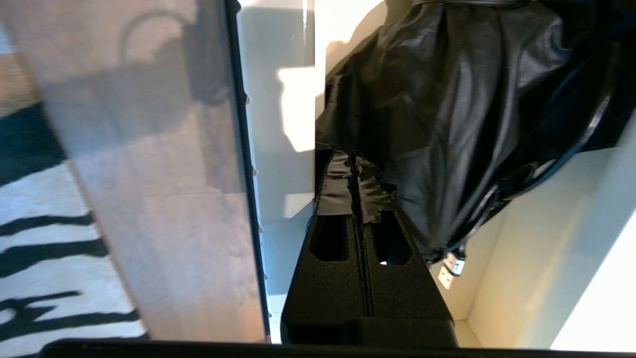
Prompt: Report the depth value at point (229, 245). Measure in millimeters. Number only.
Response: 622

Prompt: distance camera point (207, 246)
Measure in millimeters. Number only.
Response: 614

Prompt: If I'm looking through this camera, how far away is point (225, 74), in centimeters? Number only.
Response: 46.5

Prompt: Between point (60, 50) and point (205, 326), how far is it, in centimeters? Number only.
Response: 59.3

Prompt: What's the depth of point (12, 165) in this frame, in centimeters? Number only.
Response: 47.6

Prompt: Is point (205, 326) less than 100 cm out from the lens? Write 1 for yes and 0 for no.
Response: 1

